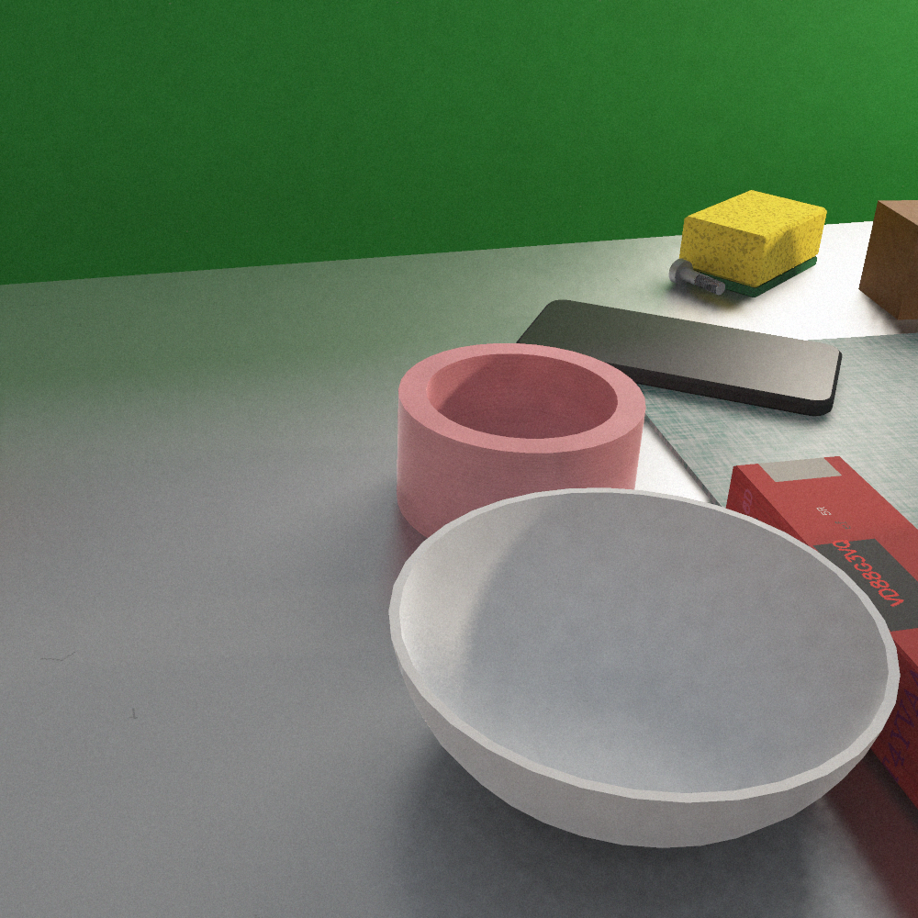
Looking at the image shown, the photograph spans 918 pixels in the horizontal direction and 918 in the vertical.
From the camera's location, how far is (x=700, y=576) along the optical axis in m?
0.393

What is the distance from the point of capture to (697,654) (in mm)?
385

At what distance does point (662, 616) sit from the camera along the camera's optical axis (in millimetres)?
394

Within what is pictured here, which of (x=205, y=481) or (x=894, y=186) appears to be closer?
(x=205, y=481)

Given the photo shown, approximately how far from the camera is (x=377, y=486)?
489 mm

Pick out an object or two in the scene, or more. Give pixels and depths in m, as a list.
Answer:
- bowl [641, 663]: 0.387 m
- phone [696, 355]: 0.593 m

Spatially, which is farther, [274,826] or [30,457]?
[30,457]

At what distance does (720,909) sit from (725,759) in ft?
0.172

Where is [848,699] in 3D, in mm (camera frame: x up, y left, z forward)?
(-69, -113, 337)

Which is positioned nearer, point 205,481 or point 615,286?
point 205,481

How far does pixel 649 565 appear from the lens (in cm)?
39.8

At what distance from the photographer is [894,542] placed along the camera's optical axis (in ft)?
1.275

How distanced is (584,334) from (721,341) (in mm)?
72

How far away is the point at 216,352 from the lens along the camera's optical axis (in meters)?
0.599

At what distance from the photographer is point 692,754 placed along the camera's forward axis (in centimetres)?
35.2

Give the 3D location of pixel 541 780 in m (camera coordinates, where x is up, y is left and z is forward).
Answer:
(-0.077, -0.020, 0.281)

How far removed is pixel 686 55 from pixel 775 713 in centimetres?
64.4

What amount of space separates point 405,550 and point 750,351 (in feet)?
0.809
